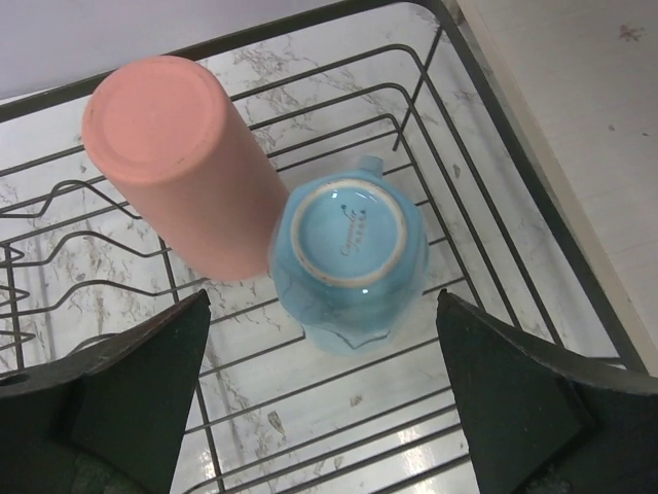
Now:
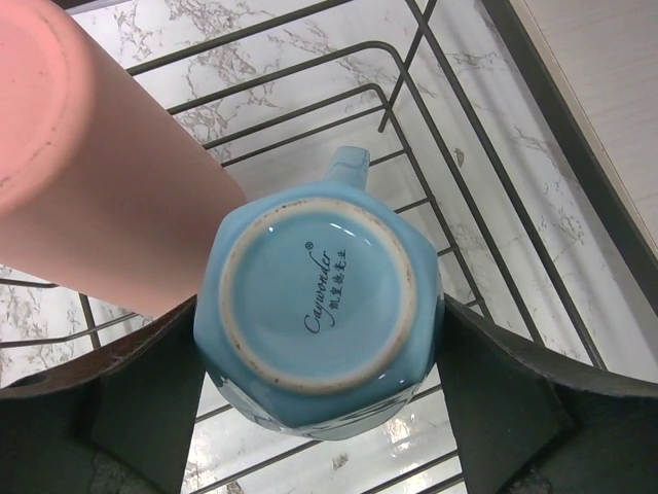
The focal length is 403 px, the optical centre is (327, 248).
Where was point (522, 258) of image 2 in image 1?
[504, 250]
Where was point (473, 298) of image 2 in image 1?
[462, 276]
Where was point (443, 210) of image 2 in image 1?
[441, 210]
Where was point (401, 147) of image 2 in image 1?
[409, 162]
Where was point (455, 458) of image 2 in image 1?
[447, 401]
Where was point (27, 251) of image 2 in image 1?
[176, 205]
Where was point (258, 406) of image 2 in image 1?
[311, 295]
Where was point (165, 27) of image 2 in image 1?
[229, 69]
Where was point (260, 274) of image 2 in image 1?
[313, 220]
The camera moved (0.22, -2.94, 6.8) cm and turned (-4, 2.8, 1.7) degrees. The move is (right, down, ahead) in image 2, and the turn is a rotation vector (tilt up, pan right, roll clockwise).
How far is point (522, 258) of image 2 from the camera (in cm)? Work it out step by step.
In image 1: (504, 250)
Lens distortion: small
With the camera's turn undone = (504, 250) rotated by (4, -2.8, -1.7) degrees = (481, 217)
Disparity in x = 481 - 522 = -41 px
Pixels from centre = 481 - 327 = 154 px
Depth = (focal length · move right - pixels from centre · move ahead) / disparity = (403 · 0.22 - 154 · 6.8) / (-41) = (88.66 - 1047.2) / (-41) = -958.54 / (-41) = 23.4 cm
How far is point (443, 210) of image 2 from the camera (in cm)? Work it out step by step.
In image 1: (441, 210)
Lens distortion: small
With the camera's turn undone = (441, 210) rotated by (4, -2.8, -1.7) degrees = (419, 179)
Disparity in y = 179 - 210 = -31 px
Pixels from centre = 179 - 248 = -69 px
Depth = (focal length · move down - pixels from centre · move ahead) / disparity = (403 · (-2.94) - (-69) · 6.8) / (-31) = (-1184.82 - (-469.2)) / (-31) = -715.62 / (-31) = 23.1 cm
